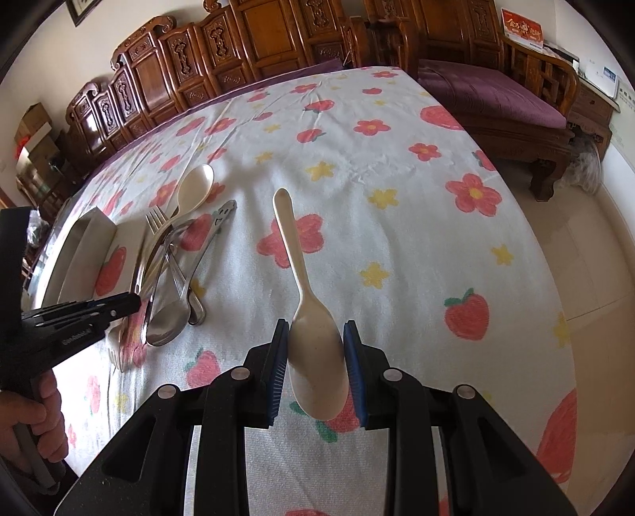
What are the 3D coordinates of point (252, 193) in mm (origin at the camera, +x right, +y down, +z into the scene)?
(-67, -77, 241)

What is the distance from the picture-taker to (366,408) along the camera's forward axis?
0.215ft

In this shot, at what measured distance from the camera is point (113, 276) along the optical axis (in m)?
0.241

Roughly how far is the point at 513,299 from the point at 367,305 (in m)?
0.110

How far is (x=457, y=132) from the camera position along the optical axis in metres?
0.231

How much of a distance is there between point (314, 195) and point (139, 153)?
595 millimetres

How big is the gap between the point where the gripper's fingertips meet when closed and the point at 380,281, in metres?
0.061

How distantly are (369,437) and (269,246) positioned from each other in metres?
0.160

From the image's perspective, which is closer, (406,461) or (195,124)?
(406,461)

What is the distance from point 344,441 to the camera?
11.7cm

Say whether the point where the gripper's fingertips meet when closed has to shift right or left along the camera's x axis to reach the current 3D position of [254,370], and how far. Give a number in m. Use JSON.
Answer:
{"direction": "left", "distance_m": 0.024}

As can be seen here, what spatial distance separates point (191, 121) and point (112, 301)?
1.663 ft

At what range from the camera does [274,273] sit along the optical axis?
7.29 inches

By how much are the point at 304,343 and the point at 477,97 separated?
76.6 cm

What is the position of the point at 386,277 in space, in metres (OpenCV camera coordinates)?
(0.048, 0.006, 0.163)

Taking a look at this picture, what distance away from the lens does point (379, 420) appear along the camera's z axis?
0.063 meters

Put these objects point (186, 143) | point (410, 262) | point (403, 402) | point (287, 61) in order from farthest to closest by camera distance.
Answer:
point (287, 61)
point (186, 143)
point (410, 262)
point (403, 402)

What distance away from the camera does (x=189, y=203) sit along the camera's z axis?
24.8 centimetres

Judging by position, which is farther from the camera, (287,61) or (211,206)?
(287,61)

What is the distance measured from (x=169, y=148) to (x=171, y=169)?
12.9 centimetres

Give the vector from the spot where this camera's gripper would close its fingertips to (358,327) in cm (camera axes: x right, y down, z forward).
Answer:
(2.6, 0.1, 2.2)

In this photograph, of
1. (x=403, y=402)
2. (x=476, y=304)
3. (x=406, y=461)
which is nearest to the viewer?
(x=406, y=461)

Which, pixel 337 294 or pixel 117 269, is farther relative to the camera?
pixel 117 269

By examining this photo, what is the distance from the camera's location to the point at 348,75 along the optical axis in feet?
1.292

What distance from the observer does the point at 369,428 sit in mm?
64

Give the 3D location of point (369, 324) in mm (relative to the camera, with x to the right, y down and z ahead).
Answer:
(34, 36, 150)

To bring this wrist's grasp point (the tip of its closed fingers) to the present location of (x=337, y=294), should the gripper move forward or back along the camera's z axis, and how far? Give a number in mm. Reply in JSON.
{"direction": "forward", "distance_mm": 36}
